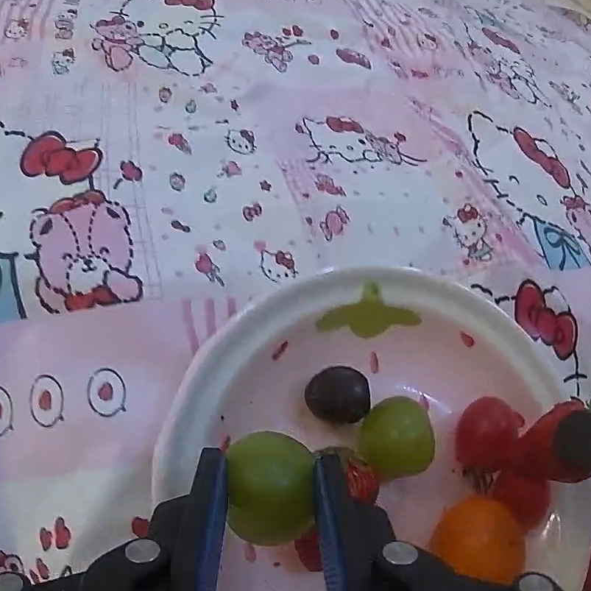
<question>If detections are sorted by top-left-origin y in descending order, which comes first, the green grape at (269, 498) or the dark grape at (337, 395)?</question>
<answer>the green grape</answer>
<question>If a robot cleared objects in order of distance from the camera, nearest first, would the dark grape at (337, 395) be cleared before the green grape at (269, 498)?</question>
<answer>no</answer>
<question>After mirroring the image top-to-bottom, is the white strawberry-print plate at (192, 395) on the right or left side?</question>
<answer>left</answer>
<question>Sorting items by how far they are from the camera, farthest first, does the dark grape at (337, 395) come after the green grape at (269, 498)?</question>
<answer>no</answer>
